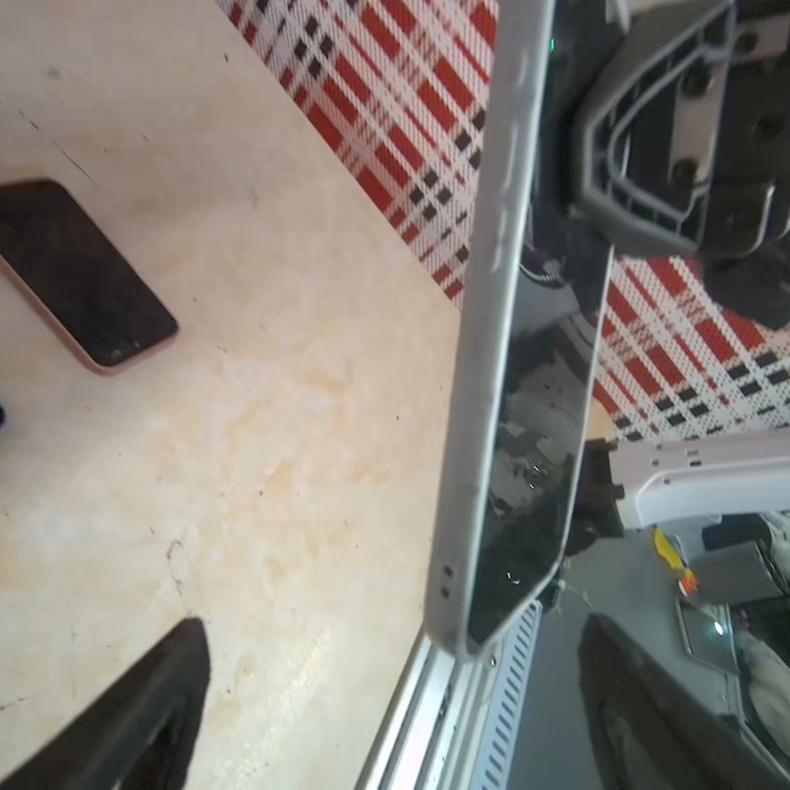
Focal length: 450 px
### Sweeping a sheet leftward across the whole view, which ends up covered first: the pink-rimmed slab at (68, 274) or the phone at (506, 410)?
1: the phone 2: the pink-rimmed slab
1

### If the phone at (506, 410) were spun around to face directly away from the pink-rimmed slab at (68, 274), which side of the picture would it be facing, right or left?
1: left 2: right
2

